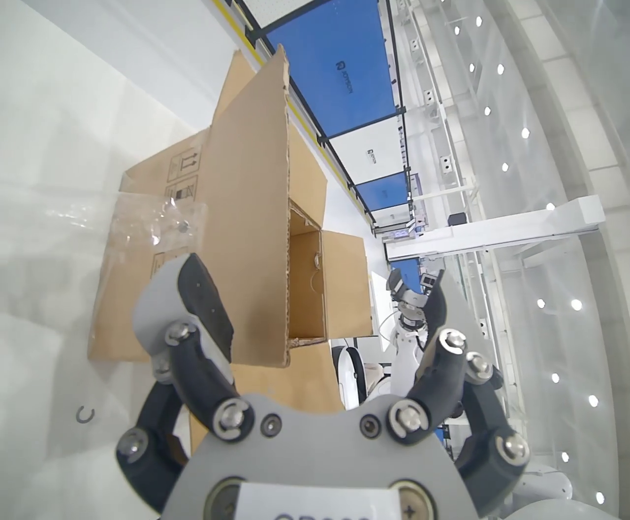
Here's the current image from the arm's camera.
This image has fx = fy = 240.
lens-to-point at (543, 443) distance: 4.8 m
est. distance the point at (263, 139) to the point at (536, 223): 5.8 m
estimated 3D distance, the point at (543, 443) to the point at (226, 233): 8.1 m
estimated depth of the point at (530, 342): 5.4 m
